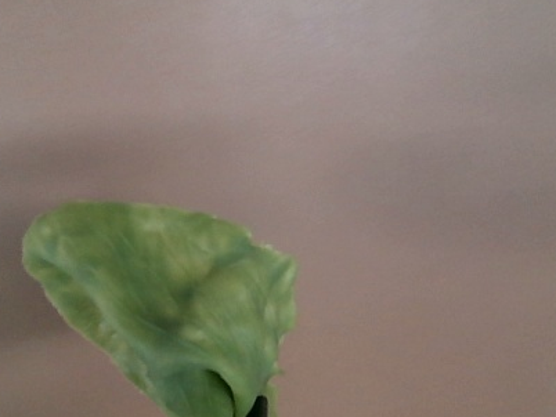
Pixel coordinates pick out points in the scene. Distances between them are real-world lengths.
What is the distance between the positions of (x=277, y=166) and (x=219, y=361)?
0.23m

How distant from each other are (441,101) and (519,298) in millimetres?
168

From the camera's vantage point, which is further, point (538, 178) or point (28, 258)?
point (538, 178)

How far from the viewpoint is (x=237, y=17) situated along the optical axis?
0.34 meters

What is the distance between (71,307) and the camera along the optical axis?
6.22 inches

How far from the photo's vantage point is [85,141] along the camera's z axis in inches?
13.35

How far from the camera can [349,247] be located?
1.252ft

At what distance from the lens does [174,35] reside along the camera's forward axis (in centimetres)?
33.2

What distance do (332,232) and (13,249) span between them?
0.706ft

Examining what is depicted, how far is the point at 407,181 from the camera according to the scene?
1.233 feet

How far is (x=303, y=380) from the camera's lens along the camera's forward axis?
402 mm

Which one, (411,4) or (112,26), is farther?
(411,4)

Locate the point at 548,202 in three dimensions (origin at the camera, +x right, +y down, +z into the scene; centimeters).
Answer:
(19.9, -0.4, 39.6)

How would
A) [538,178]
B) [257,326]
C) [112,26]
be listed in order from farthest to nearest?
[538,178], [112,26], [257,326]

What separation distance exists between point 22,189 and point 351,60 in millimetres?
228

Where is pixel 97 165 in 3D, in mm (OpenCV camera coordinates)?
(-116, -28, 344)

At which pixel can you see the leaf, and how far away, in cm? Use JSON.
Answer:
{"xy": [169, 308], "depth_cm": 14.7}

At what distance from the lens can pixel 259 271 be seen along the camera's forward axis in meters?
0.16
